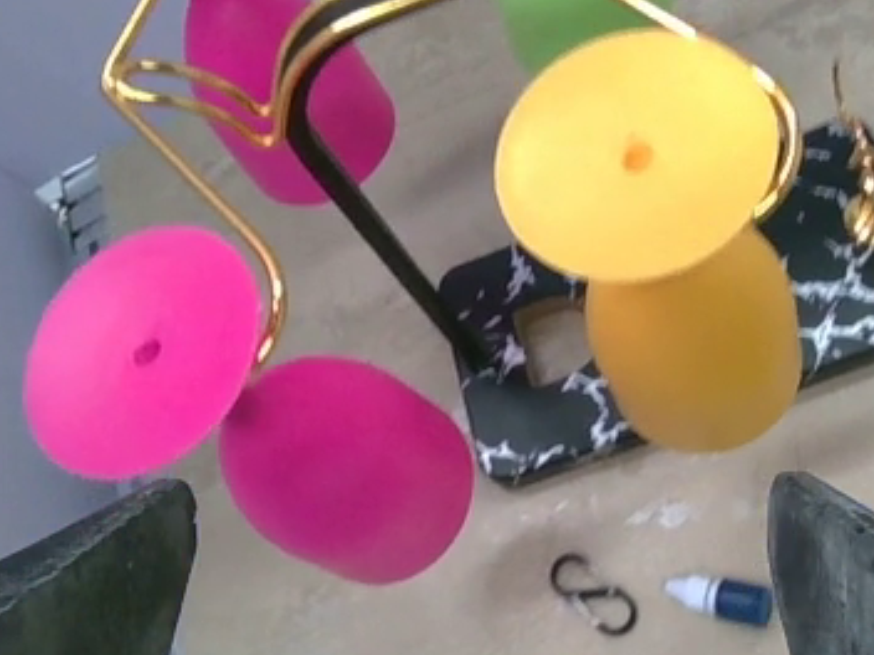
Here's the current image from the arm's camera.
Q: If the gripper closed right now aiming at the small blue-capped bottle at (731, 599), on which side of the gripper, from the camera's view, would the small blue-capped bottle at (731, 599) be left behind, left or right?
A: right
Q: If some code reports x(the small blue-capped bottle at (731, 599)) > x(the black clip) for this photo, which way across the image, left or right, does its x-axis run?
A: right
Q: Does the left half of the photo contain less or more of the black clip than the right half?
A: less
